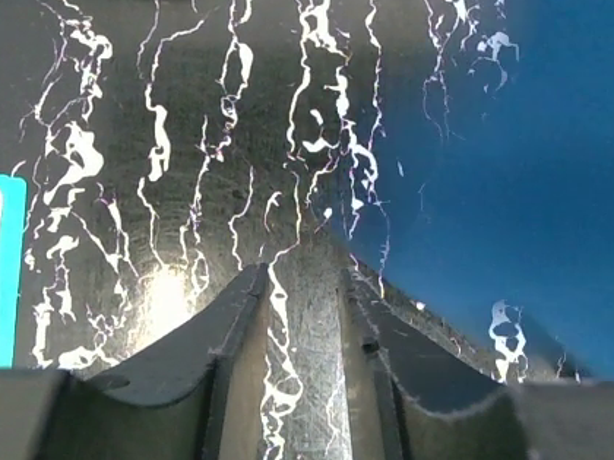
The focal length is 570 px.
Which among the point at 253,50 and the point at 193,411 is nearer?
the point at 193,411

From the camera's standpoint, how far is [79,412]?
1.60 inches

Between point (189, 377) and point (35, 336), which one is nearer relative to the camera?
point (189, 377)

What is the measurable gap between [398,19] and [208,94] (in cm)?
14.6

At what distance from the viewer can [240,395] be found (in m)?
0.102

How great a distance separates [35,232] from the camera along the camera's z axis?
0.388m

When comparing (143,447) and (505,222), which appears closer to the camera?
(143,447)

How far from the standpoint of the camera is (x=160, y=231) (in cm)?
39.2

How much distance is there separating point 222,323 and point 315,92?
0.317m

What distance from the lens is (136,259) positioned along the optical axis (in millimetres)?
390

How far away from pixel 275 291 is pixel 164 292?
0.076m

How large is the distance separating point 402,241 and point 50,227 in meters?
0.242

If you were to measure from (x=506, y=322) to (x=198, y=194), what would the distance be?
0.232m

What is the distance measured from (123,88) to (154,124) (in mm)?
34

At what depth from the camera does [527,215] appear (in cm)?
40.1

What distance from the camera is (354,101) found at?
1.310 feet

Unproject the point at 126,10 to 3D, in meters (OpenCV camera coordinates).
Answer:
(-0.127, -0.155, 0.396)

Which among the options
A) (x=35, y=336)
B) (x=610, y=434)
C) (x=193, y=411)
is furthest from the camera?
(x=35, y=336)

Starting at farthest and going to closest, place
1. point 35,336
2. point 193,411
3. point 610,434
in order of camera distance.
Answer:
1. point 35,336
2. point 193,411
3. point 610,434

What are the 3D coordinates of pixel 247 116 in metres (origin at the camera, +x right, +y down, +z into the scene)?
(-0.041, -0.080, 0.397)

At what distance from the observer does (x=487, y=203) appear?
400 millimetres

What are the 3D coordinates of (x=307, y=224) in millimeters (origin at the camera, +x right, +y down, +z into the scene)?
(0, -4, 395)

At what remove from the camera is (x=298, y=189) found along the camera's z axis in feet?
1.299
